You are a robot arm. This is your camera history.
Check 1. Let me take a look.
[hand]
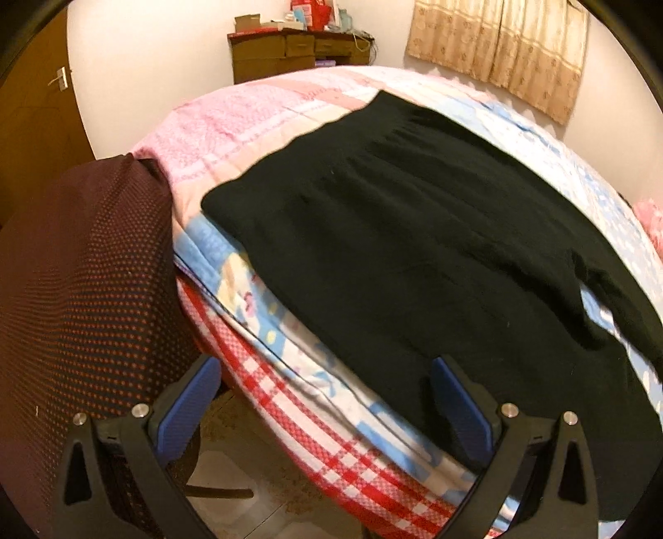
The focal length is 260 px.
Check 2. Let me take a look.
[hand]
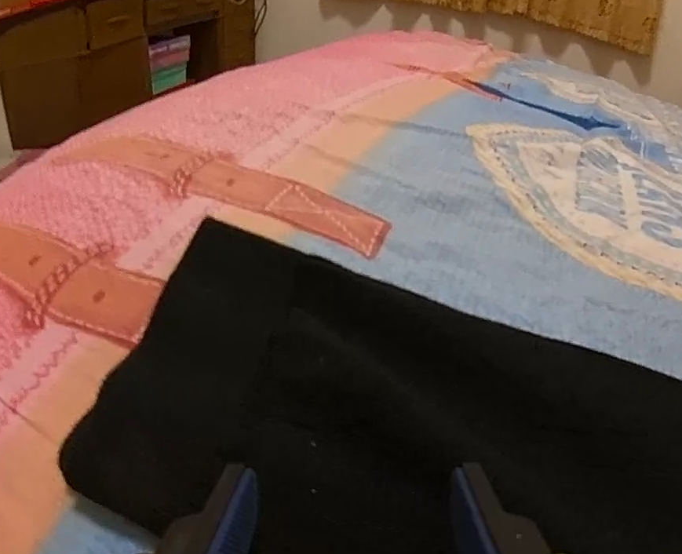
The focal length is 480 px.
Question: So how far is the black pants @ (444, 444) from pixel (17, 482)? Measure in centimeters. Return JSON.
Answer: {"result_cm": 16.4}

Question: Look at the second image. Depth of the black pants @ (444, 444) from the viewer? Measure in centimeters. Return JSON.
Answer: {"result_cm": 15.3}

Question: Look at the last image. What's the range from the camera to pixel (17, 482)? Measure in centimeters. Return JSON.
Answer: {"result_cm": 14.3}

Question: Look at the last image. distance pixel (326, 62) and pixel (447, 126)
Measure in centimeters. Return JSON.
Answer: {"result_cm": 24.8}

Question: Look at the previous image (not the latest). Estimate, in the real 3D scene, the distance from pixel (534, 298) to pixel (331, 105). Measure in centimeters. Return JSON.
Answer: {"result_cm": 27.8}

